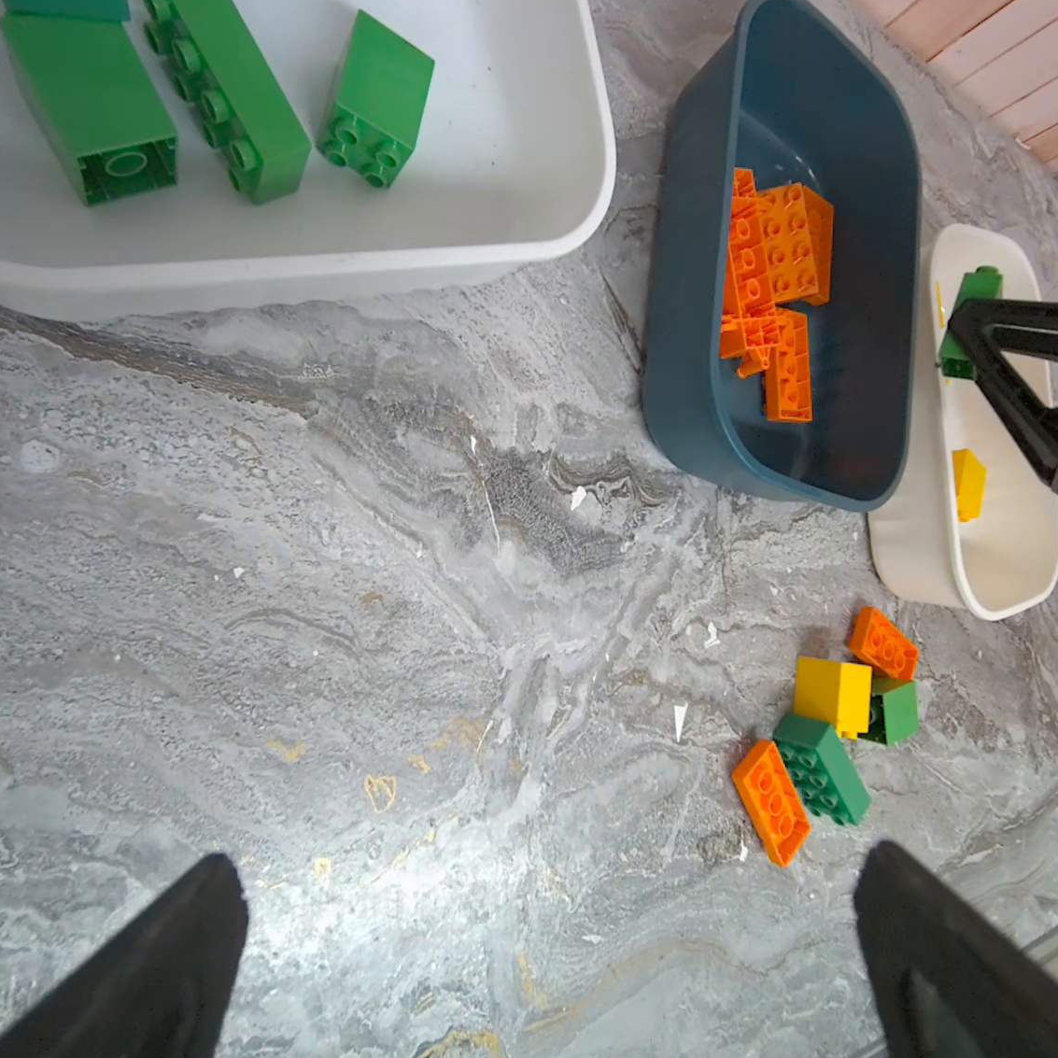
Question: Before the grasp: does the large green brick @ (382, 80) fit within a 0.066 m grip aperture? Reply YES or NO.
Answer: YES

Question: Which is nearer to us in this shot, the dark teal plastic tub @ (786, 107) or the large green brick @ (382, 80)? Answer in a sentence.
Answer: Looking at the dark teal plastic tub @ (786, 107) and the large green brick @ (382, 80), what sits nearer the lens is the large green brick.

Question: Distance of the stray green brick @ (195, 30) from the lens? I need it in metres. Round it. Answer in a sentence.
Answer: From the lens, the stray green brick @ (195, 30) is about 0.21 m away.

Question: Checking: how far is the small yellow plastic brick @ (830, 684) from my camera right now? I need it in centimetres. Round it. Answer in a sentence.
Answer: Seen from the camera, the small yellow plastic brick @ (830, 684) lies at a depth of 38 cm.

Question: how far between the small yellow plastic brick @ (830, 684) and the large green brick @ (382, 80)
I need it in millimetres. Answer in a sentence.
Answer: The distance from the small yellow plastic brick @ (830, 684) to the large green brick @ (382, 80) is 373 mm.

